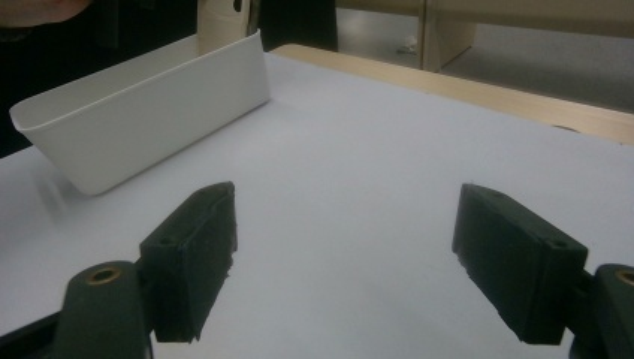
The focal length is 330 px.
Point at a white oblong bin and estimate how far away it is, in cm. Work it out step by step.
Location: (115, 120)
Endpoints: (44, 153), (264, 68)
Apparent size = √((264 - 44)² + (153 - 68)²) = 236 px
Real size ≈ 25.6 cm
Distance from the camera = focal length · real size / apparent size = 330 · 25.6 / 236 = 35.8 cm
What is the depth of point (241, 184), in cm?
33.2
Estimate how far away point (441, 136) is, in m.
0.338
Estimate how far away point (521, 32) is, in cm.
212.3
